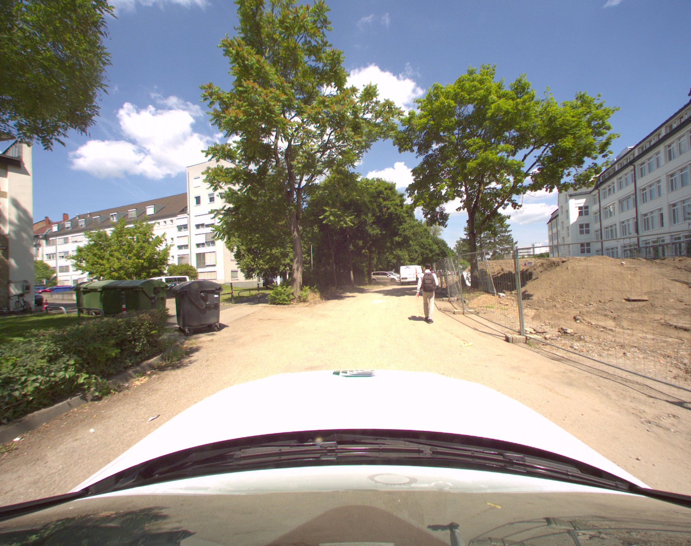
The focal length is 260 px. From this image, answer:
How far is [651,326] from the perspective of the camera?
608 cm

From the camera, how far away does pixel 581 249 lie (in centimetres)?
5686

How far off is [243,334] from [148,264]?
95.2ft

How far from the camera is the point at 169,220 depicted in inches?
1754

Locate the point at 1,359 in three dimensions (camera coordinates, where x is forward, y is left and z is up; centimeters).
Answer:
(264, 355, -89)

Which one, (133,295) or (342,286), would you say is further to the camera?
(342,286)

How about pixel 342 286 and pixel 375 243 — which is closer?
pixel 342 286

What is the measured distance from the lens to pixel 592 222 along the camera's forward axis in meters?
56.0

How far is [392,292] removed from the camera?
59.3 ft

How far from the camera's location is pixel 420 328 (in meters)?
6.91

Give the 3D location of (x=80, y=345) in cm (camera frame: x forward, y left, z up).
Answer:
(323, 337, -92)

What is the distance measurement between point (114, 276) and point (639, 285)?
125 ft

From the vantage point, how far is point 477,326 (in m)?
6.91

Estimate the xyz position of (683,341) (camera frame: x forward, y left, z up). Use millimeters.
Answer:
(4984, -6416, -1328)

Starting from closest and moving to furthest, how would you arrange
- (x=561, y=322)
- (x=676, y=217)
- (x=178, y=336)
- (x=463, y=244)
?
(x=178, y=336), (x=561, y=322), (x=676, y=217), (x=463, y=244)

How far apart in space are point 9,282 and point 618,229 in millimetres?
73275

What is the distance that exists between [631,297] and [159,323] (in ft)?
48.1

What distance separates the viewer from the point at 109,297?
9.65 m

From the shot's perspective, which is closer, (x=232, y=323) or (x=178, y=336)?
(x=178, y=336)

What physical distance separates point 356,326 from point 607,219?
218 feet

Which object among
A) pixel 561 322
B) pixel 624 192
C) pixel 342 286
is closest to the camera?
pixel 561 322

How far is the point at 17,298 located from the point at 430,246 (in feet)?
197

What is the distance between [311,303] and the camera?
12545 mm
